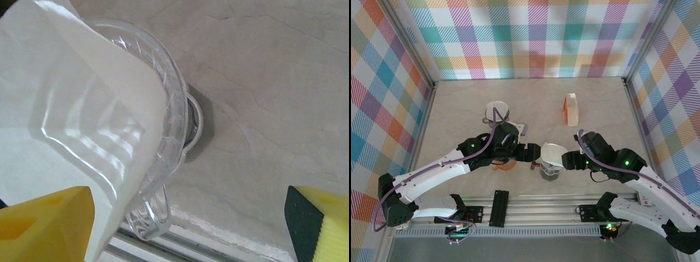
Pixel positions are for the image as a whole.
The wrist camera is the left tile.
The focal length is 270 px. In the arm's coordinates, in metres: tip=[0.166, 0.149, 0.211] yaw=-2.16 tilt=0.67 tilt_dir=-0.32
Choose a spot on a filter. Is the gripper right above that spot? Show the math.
Filter: pixel (51, 110)
Where the gripper would land: (229, 164)
Gap right in the picture ≈ -0.087 m
Gap up in the picture ≈ 0.040 m
Picture right, in the arm's axes = (cos(yaw), sin(yaw)) = (cos(-2.16), sin(-2.16)) = (-0.556, -0.831)
Picture up, in the arm's axes = (-sin(yaw), cos(yaw)) = (0.831, -0.556)
Move = gap right · picture right + gap up · picture up = -0.087 · (-0.556, -0.831) + 0.040 · (0.831, -0.556) = (0.082, 0.050) m
New position = tip + move = (0.166, 0.149) + (0.082, 0.050) = (0.248, 0.199) m
Length of the move = √(0.082² + 0.050²) = 0.096 m
Lined up (within 0.02 m)? 0.096 ≥ 0.02, so no
